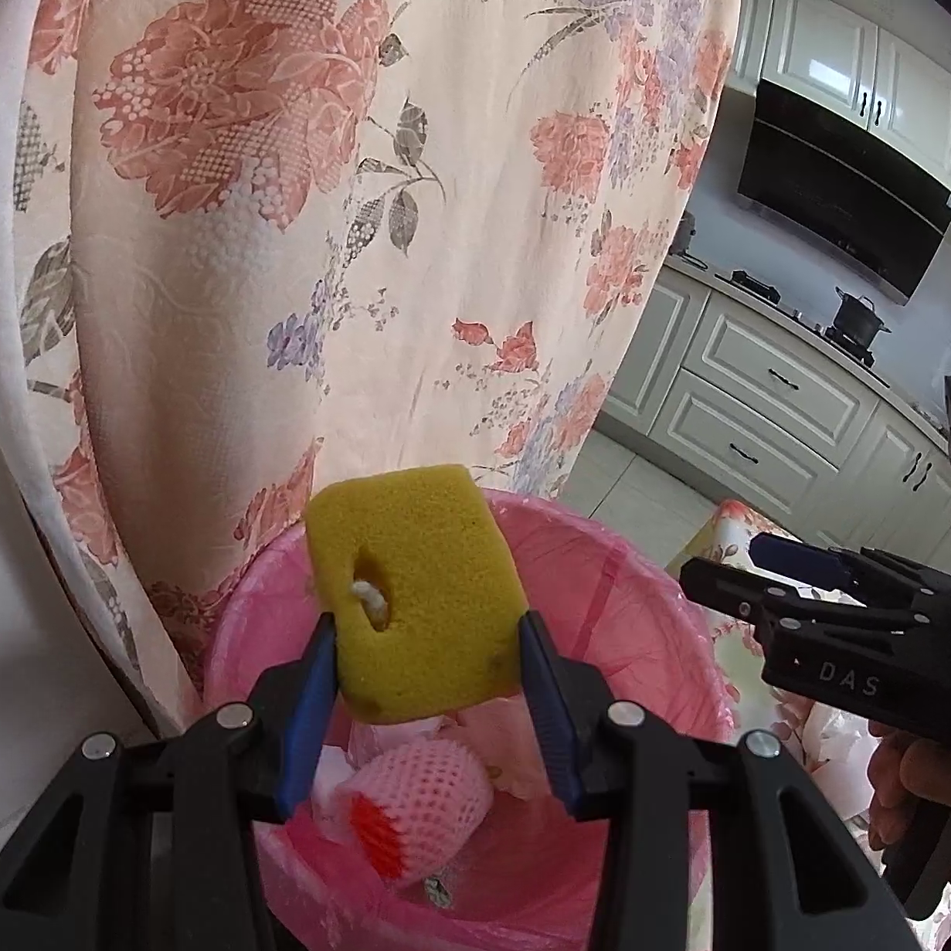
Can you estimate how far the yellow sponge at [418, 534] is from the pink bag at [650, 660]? About 189 millimeters
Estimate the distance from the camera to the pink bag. About 240 millimeters
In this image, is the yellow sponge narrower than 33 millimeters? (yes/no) No
